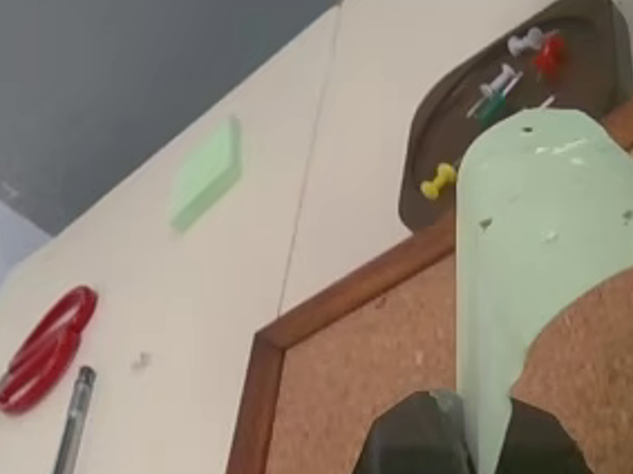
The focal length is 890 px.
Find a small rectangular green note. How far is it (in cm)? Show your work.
Position in the image: (209, 171)
Edge pixels: (170, 207), (239, 143)
Size in pixels = √((239 − 170)² + (207 − 143)²) = 94 px
Actual size ≈ 5.6 cm
Distance = focal length × actual size / size in pixels = 890 × 5.6 / 94 = 53.0 cm
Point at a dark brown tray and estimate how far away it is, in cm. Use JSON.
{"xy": [596, 81], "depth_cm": 27.1}
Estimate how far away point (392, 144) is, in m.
0.38
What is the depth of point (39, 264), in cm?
70.6
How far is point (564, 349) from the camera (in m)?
0.21
